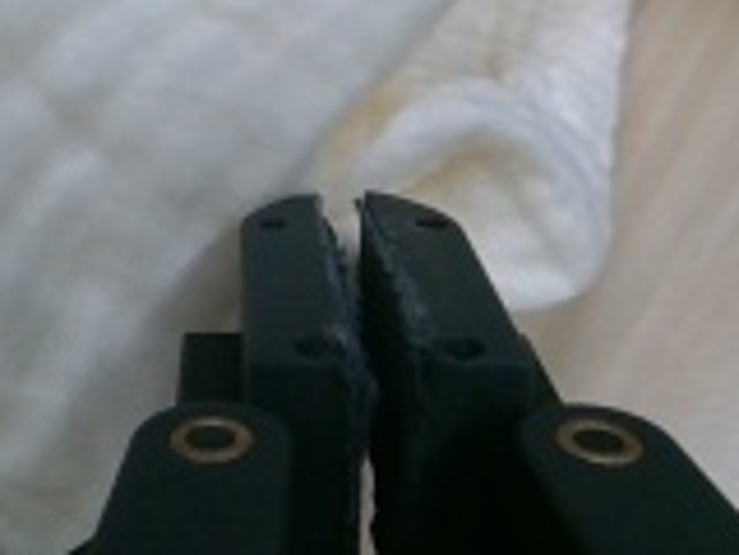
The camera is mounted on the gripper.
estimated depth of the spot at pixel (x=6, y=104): 101mm
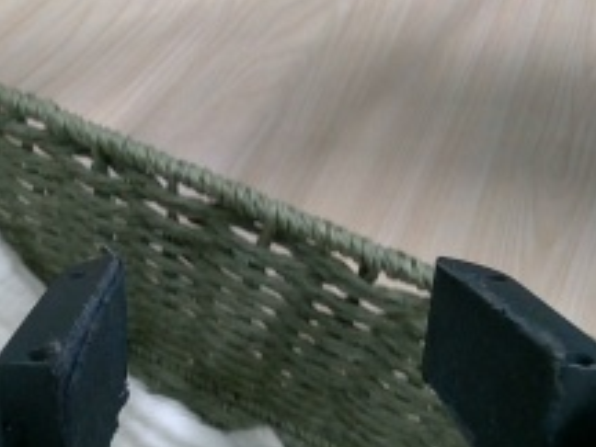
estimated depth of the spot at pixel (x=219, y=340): 205mm
